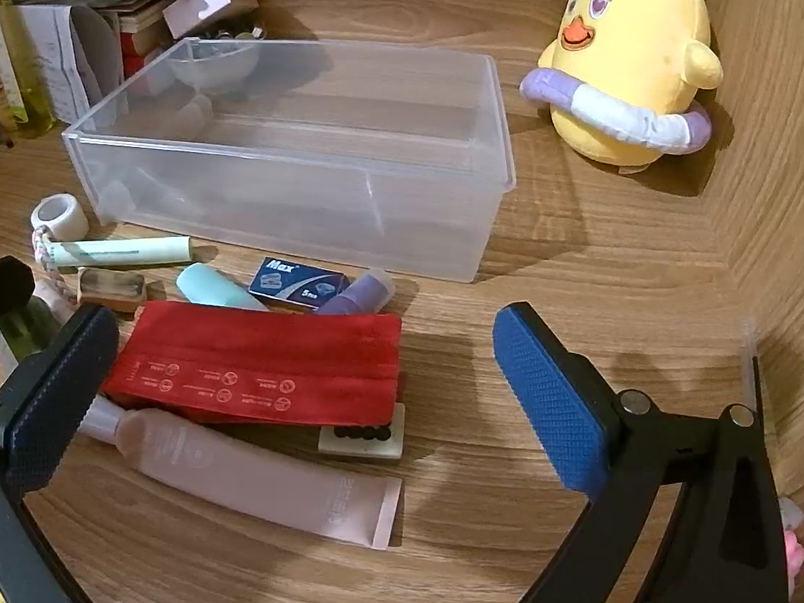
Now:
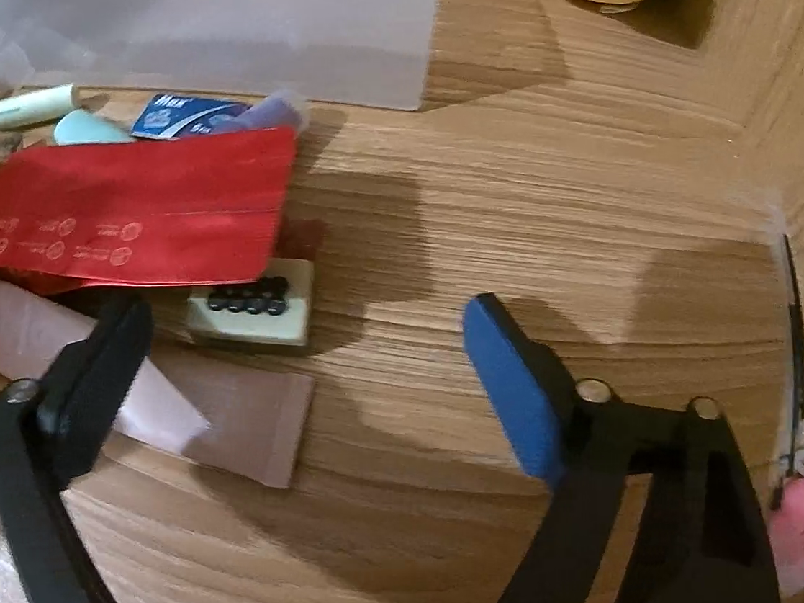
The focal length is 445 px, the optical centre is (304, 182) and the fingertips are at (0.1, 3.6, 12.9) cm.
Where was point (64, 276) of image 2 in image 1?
[233, 414]
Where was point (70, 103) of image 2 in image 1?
[187, 254]
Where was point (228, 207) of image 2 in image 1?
[359, 372]
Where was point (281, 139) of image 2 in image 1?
[392, 324]
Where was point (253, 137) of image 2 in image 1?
[370, 320]
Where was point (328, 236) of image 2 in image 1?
[409, 382]
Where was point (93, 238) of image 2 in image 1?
[255, 388]
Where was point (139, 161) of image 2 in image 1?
[280, 330]
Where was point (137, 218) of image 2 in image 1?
[289, 376]
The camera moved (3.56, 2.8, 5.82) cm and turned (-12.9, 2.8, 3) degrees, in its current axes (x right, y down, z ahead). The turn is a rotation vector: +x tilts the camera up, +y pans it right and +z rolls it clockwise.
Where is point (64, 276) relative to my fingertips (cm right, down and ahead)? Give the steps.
Same point in image 1: (233, 414)
Lens distortion: too large to triangulate
Depth by eye: about 11.1 cm
Right of the camera: about -6.8 cm
Down from the camera: about 2.7 cm
Offset = (right, down, depth) - fingertips = (-6.8, 2.7, 11.1) - (0.1, 3.6, 12.9) = (-6.9, -0.9, -1.8) cm
Between the fingers? no
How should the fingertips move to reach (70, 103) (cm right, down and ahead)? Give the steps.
Same point in image 1: (187, 254)
Lens distortion: too large to triangulate
Depth by eye: about 19.9 cm
Right of the camera: about -11.7 cm
Down from the camera: about -4.0 cm
Offset = (right, down, depth) - fingertips = (-11.7, -4.0, 19.9) - (0.1, 3.6, 12.9) = (-11.8, -7.6, 7.0) cm
Between the fingers? no
